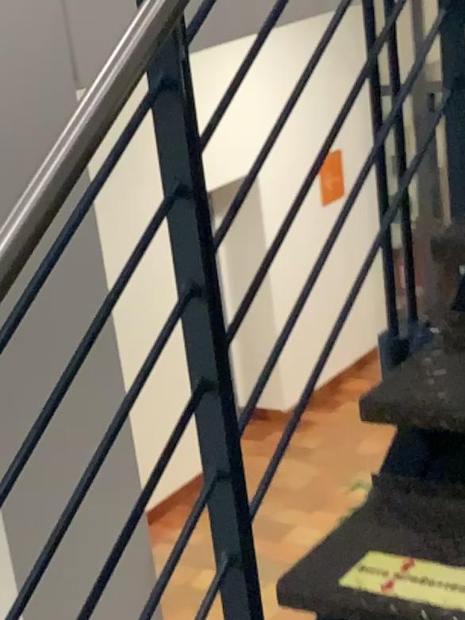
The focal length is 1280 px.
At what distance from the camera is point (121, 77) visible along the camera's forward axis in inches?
55.3

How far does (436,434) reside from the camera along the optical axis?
206cm

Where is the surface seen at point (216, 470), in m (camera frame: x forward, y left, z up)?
(1.74, 0.02, -0.22)

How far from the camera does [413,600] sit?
5.56 feet

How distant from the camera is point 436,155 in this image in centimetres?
227

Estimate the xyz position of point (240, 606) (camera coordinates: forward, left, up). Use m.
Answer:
(1.76, -0.01, -0.42)

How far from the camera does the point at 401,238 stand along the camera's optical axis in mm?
2309

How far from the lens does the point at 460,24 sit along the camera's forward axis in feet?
7.40

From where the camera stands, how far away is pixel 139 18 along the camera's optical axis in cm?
144

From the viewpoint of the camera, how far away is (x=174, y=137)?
1586mm

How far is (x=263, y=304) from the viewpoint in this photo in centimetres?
183
